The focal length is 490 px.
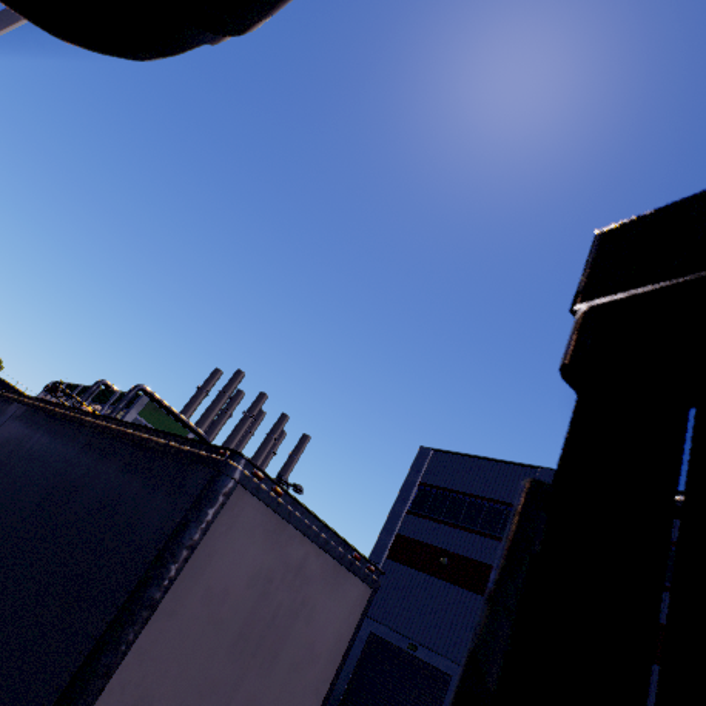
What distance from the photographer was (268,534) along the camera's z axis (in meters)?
4.83

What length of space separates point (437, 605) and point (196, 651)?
2360 cm

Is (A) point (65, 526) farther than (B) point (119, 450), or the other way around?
(B) point (119, 450)

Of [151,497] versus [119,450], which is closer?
[151,497]

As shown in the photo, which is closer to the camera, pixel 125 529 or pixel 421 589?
pixel 125 529

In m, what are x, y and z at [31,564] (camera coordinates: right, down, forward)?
(-3.32, 2.16, 5.35)

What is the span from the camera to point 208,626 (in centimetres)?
441

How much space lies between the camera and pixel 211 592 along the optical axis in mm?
4425

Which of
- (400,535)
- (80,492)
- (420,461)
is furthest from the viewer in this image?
(420,461)

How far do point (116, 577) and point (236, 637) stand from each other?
118 cm

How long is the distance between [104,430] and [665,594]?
73.3 feet

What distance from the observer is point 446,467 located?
1188 inches

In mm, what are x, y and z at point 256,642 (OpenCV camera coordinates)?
(-874, 2630, 4753)

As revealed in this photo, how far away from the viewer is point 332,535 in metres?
5.44

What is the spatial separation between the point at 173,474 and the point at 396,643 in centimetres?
2409

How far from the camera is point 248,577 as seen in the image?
15.4 ft

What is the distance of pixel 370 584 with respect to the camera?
579 cm

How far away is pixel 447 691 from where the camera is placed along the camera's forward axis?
22.4 metres

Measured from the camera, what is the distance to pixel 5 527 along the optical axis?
638 cm

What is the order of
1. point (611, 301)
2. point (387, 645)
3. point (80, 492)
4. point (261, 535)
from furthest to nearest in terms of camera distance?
point (387, 645)
point (80, 492)
point (261, 535)
point (611, 301)

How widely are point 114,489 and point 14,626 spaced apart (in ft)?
4.46

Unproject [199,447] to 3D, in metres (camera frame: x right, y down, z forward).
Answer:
(-1.55, 0.94, 5.12)

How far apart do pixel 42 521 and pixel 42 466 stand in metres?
1.48
